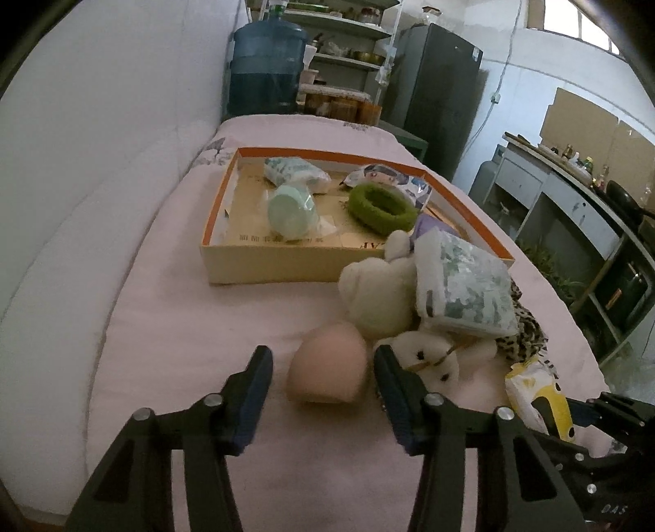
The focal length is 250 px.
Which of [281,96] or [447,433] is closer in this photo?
[447,433]

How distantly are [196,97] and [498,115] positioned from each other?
223.6 centimetres

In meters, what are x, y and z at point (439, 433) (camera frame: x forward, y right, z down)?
(0.058, 0.033, 0.043)

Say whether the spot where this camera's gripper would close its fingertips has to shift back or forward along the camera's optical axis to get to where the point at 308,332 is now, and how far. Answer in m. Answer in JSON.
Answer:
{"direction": "forward", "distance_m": 0.024}

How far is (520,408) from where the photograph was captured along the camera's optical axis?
108 millimetres

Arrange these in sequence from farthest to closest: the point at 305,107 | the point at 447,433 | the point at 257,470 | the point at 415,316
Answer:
the point at 305,107, the point at 415,316, the point at 257,470, the point at 447,433

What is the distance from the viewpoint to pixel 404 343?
123 millimetres

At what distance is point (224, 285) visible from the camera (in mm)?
169

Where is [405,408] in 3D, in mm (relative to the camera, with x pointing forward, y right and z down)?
(71, 26, 40)

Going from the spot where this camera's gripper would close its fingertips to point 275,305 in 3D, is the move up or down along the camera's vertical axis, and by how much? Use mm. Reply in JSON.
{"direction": "up", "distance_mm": 21}

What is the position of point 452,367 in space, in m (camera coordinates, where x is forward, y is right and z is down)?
(0.114, 0.067, 0.043)

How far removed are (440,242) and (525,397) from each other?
0.114m

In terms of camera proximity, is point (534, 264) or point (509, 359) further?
point (534, 264)

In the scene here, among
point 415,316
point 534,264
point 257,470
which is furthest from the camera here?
point 534,264

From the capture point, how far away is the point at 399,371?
90 millimetres

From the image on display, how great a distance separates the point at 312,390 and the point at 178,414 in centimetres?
5.6

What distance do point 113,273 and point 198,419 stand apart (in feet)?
0.561

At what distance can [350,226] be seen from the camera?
0.798 feet

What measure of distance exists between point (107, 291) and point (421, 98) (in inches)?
83.86

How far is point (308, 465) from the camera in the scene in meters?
0.098

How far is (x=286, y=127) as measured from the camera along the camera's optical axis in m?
0.554

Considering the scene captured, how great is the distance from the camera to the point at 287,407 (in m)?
0.119

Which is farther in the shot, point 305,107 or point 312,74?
point 312,74

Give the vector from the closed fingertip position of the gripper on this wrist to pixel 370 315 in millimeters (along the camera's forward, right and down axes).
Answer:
(10, 27, -18)

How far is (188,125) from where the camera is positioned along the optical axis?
332 mm

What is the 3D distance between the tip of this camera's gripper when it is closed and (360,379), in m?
0.030

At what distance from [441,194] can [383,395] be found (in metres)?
0.337
